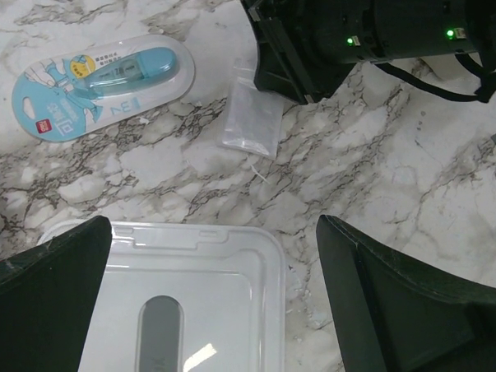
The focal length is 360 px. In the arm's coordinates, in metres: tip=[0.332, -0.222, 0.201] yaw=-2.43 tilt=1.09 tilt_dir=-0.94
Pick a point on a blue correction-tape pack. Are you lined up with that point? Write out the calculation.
Blue correction-tape pack: pixel (87, 88)
Going straight down, the gripper lands at: (192, 241)
Gap right in the image ≈ -0.097 m
Gap up in the image ≈ 0.135 m
Image right, in the arm's axes = (cos(yaw), sin(yaw)) = (cos(-2.43), sin(-2.43)) = (-0.757, -0.653)
Image up, in the arm's axes = (-sin(yaw), cos(yaw)) = (0.653, -0.757)
Move = gap right × image right + gap up × image up = -0.097 × (-0.757, -0.653) + 0.135 × (0.653, -0.757) = (0.162, -0.039) m
Target = tip + move = (0.332, -0.222) + (0.162, -0.039) = (0.494, -0.261) m
Distance to move = √(0.162² + (-0.039)²) = 0.167 m
Lined up (within 0.02 m)? 0.167 ≥ 0.02, so no
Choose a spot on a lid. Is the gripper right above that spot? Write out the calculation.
Lid: pixel (189, 314)
Going straight down, the gripper lands at: (192, 241)
Gap right in the image ≈ -0.001 m
Gap up in the image ≈ -0.061 m
Image right, in the arm's axes = (cos(yaw), sin(yaw)) = (cos(-2.43), sin(-2.43)) = (-0.757, -0.653)
Image up, in the arm's axes = (-sin(yaw), cos(yaw)) = (0.653, -0.757)
Move = gap right × image right + gap up × image up = -0.001 × (-0.757, -0.653) + (-0.061) × (0.653, -0.757) = (-0.039, 0.047) m
Target = tip + move = (0.332, -0.222) + (-0.039, 0.047) = (0.293, -0.175) m
Distance to move = √((-0.039)² + 0.047²) = 0.061 m
Lined up (within 0.02 m)? 0.061 ≥ 0.02, so no
